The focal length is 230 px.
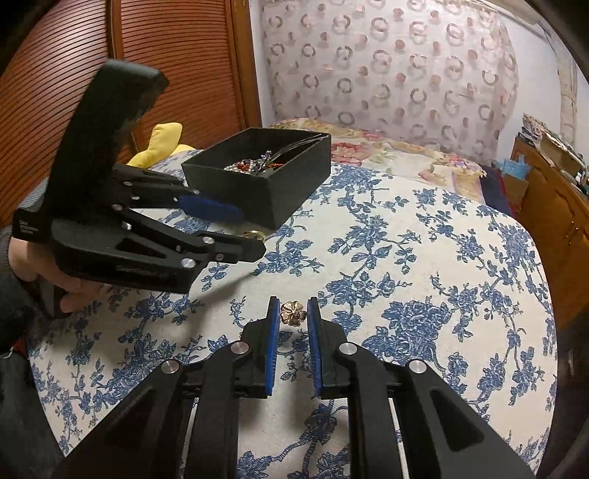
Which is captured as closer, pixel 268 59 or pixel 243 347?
pixel 243 347

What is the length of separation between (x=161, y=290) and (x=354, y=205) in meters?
0.20

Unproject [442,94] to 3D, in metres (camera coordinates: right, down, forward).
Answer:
(1.206, -1.250, 1.209)

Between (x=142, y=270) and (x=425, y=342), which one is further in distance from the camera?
(x=425, y=342)

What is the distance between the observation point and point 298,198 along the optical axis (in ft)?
0.75

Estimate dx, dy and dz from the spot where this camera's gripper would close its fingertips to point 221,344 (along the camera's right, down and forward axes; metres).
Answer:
(-0.050, 0.028, 0.008)

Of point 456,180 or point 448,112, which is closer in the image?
point 456,180

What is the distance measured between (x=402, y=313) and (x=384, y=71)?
2.03 m

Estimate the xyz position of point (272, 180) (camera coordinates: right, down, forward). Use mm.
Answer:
(-17, -56, 179)

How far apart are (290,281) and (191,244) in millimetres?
82

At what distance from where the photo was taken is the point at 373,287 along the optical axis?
160mm

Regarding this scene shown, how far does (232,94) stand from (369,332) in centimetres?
140.3

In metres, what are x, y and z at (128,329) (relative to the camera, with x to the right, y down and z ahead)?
(-0.138, 0.067, 0.145)

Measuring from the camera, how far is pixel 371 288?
0.525 feet

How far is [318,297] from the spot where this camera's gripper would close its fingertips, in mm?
34

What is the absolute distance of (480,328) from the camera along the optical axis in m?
0.12

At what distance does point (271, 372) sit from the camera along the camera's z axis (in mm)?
72

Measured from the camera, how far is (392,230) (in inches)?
7.90

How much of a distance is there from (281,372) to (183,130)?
1.14m

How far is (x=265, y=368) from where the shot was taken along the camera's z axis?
0.07 m

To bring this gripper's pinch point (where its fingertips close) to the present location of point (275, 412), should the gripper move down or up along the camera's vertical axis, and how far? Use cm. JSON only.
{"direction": "down", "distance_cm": 5.7}

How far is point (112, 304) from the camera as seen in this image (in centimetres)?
16.2

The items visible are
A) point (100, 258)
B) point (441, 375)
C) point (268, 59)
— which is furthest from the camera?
point (268, 59)

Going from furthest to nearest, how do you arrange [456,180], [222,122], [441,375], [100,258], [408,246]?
[222,122]
[456,180]
[408,246]
[441,375]
[100,258]

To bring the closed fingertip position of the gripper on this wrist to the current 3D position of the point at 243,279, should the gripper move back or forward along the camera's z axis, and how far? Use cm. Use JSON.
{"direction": "forward", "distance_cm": 4.6}

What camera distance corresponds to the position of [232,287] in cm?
17.1

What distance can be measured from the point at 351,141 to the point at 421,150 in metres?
0.42
